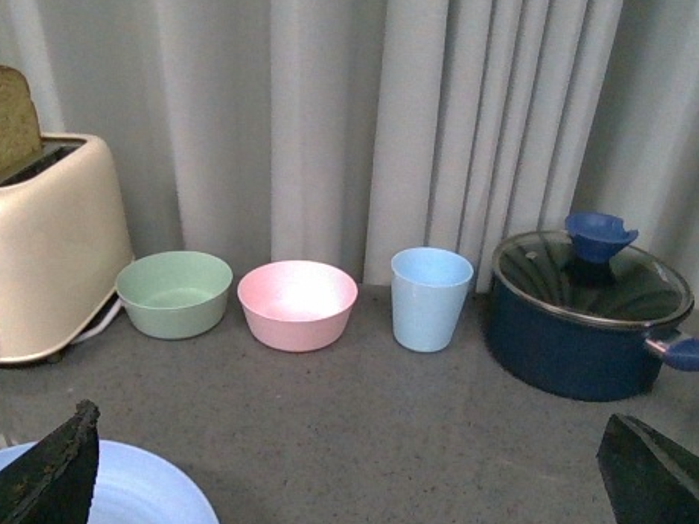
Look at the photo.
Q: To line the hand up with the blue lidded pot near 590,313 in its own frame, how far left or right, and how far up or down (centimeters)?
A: Right: 22.6 centimeters, down: 18.3 centimeters.
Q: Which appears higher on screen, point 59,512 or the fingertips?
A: The fingertips.
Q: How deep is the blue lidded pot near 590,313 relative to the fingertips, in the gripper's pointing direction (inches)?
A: 13.1 inches.
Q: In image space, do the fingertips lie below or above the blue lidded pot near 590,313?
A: Below.
